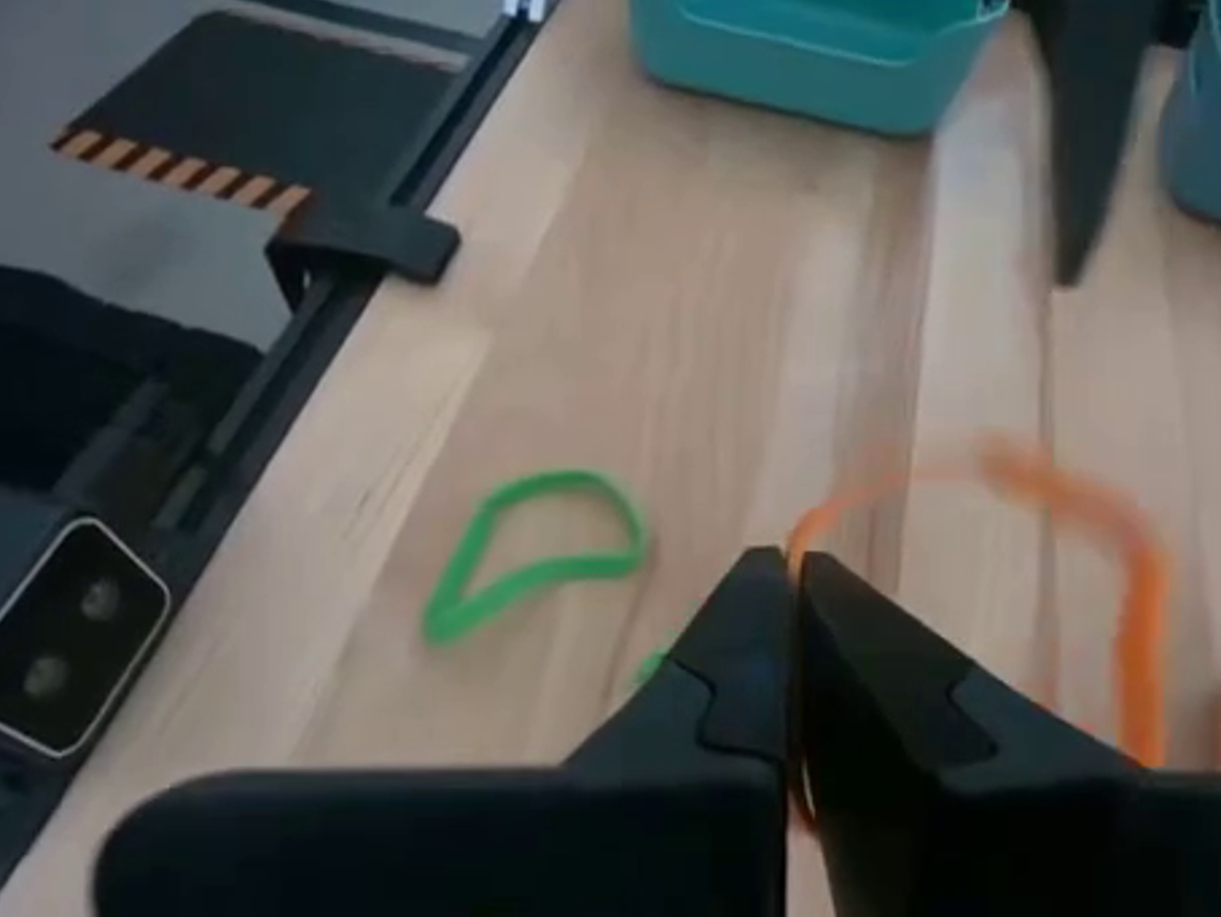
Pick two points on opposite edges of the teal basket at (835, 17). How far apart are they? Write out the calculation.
Real size ≈ 13.6 cm
Opposite edges: (636, 41), (982, 41)
Size in pixels = 982 − 636 = 346 px
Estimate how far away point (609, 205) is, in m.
0.323
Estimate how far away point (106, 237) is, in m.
1.286
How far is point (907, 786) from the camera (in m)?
0.065
